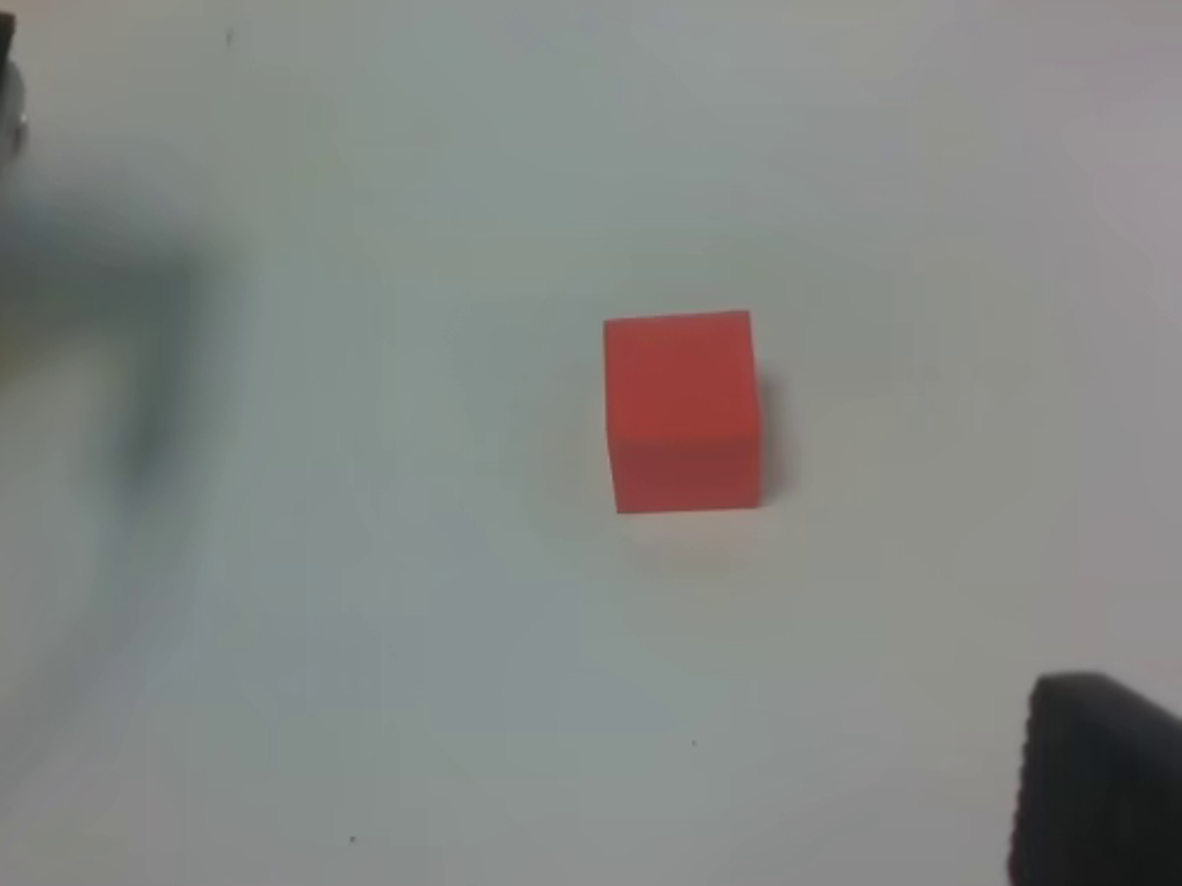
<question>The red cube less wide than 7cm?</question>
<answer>yes</answer>
